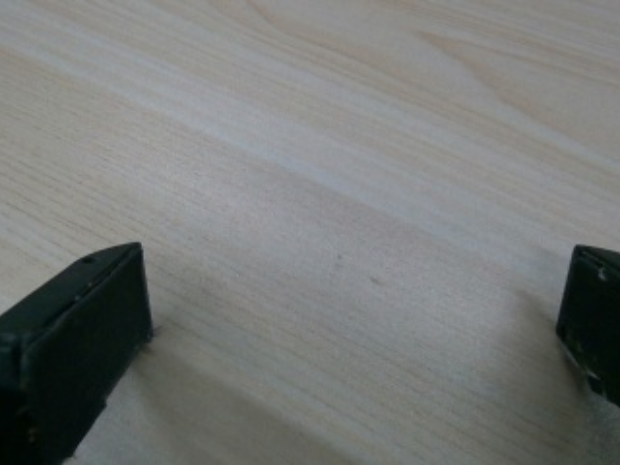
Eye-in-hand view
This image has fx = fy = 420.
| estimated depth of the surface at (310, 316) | 10.1 cm |
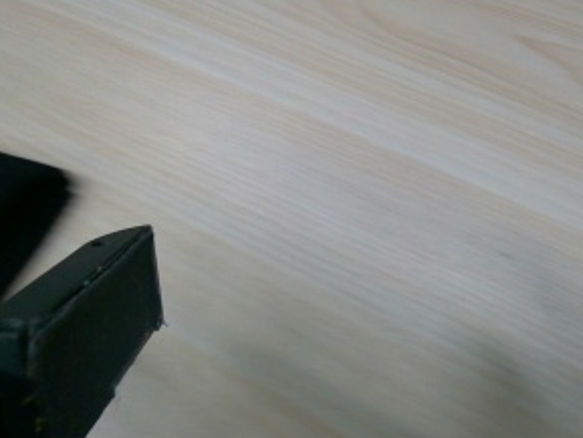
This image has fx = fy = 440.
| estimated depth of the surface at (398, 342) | 11.9 cm |
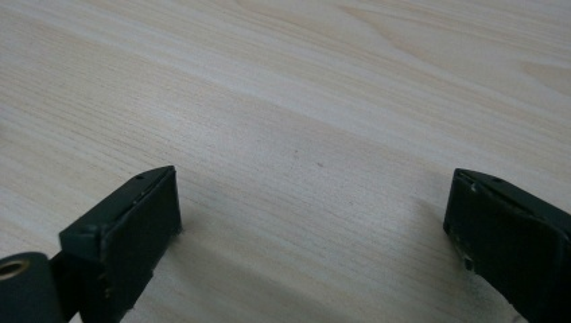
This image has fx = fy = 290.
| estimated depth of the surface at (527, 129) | 11.9 cm |
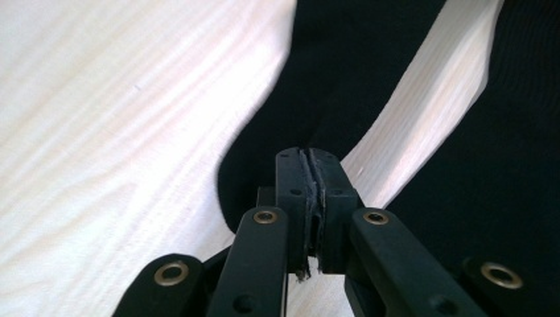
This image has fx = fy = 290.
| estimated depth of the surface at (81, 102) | 17.3 cm |
